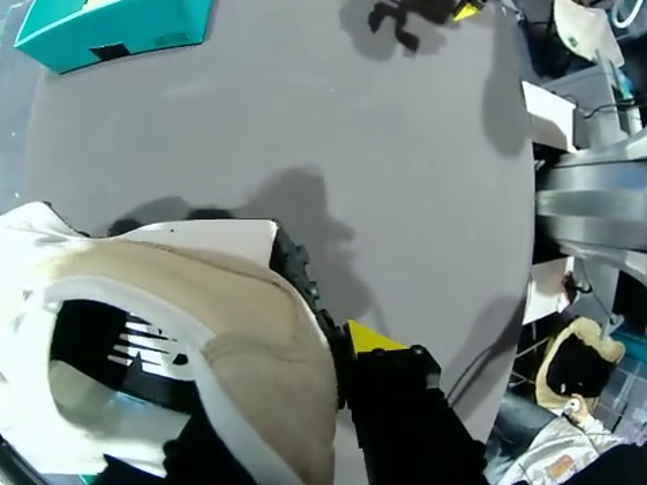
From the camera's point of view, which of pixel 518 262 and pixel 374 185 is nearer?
pixel 374 185

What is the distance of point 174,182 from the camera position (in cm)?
34.5

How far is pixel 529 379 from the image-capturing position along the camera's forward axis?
1.348m

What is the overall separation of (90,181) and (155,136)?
0.131 m

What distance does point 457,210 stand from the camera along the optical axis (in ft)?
1.393

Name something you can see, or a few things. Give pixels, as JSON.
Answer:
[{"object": "white shoe", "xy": [225, 356]}]

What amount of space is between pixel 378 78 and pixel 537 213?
2.302ft

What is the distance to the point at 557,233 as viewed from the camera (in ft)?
2.215

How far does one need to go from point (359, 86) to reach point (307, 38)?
0.364 ft

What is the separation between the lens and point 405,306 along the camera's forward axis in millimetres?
429

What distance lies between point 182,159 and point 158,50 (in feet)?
0.623

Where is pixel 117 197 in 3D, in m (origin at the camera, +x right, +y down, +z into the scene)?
(-0.297, -0.057, 0.330)

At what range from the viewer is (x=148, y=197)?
34.0 centimetres

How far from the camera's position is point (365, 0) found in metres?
0.348

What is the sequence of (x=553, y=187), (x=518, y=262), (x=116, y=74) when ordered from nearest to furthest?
(x=116, y=74), (x=518, y=262), (x=553, y=187)

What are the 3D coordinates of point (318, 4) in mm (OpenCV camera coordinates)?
(-12, -376, 338)

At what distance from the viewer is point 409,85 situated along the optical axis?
38.3 cm

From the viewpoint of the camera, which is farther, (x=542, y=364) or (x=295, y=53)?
(x=542, y=364)
